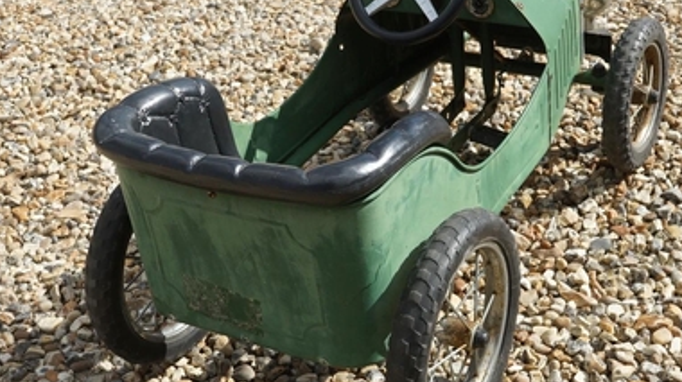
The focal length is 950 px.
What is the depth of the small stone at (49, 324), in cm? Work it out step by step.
Edges: (35, 321), (63, 321)
Actual size ≈ 10.1 cm
Size in the image = 63 - 35 = 28 px
Distance = focal length * actual size / size in the image = 950 * 10.1 / 28 = 342.7 cm
